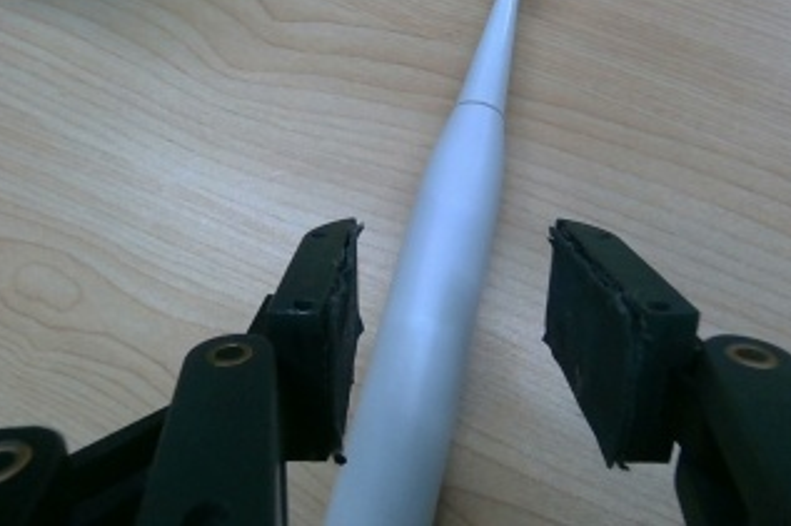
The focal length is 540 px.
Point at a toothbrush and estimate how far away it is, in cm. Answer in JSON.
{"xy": [388, 482], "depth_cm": 12.8}
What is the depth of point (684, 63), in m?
0.183
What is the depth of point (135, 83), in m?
0.194
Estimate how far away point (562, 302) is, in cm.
9.2
